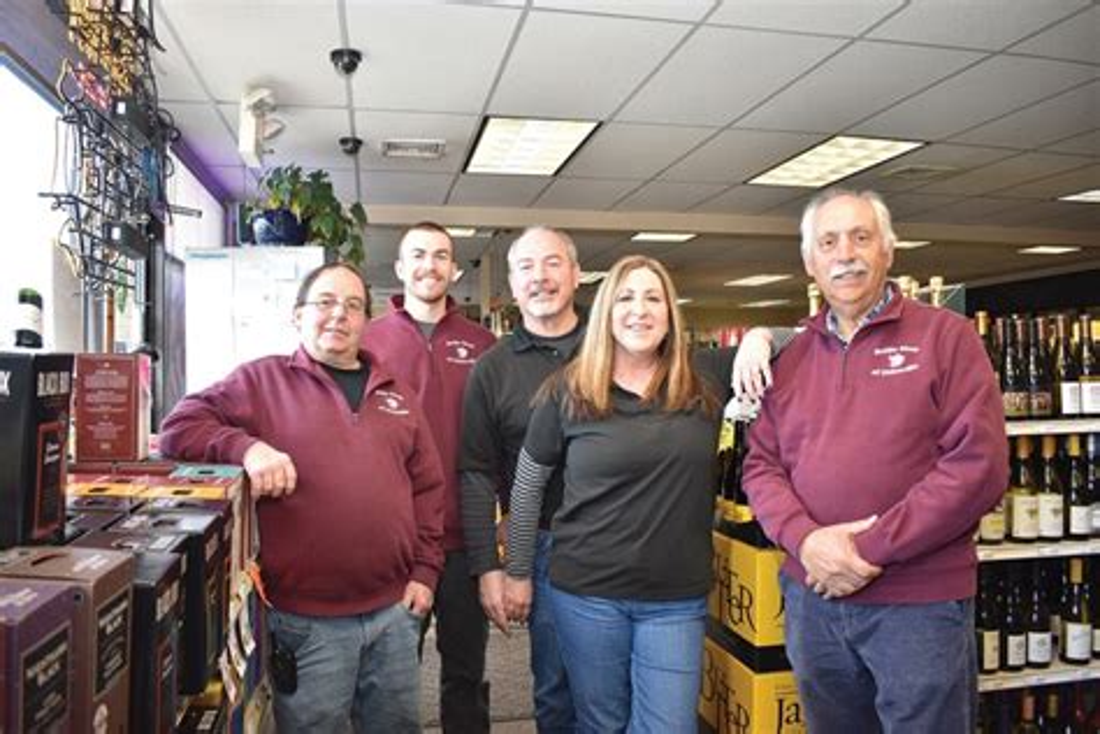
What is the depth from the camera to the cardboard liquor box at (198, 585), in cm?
99.8
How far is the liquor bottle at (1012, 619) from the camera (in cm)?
231.4
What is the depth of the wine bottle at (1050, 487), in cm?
222.5
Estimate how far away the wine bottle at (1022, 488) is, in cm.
221.5
